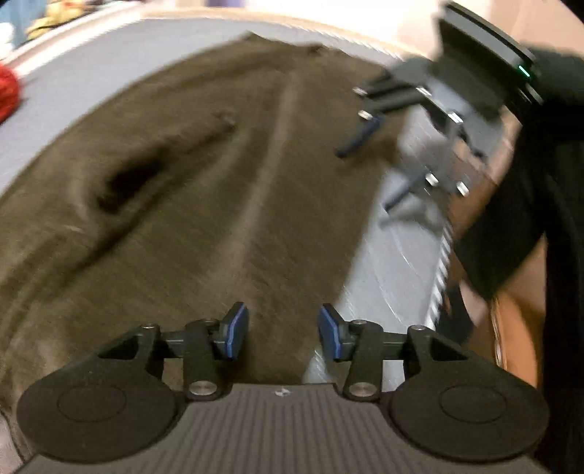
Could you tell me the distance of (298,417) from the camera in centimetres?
5.3

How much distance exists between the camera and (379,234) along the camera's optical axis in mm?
232

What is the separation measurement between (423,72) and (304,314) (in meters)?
0.28

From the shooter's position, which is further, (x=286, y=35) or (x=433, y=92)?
(x=286, y=35)

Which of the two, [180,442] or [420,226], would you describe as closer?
[180,442]

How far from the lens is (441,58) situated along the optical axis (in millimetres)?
199

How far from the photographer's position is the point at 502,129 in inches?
7.17

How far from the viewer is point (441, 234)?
0.789 feet

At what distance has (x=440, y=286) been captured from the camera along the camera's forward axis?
0.679ft

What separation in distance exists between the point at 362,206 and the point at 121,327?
0.23 metres

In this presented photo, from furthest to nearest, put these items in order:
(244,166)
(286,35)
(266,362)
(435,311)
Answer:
(286,35) → (244,166) → (435,311) → (266,362)

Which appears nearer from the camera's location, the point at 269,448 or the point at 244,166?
the point at 269,448

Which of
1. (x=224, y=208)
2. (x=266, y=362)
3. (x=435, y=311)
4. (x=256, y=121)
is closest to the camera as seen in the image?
(x=266, y=362)

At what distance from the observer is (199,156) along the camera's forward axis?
257 millimetres

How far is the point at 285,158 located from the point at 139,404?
26.2 cm

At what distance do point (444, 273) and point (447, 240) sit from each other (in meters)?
0.04

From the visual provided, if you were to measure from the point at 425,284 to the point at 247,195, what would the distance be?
0.567ft

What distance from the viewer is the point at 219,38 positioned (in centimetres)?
65.1

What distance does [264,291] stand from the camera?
0.622 feet

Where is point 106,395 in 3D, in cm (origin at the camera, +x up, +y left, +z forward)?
(-3.7, 4.5, 4.9)

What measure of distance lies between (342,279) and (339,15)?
117.3 centimetres

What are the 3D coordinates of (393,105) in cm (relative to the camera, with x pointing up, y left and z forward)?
(14.6, -10.9, 23.9)

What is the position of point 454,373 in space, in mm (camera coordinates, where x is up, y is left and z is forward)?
(-35, -47, 60)
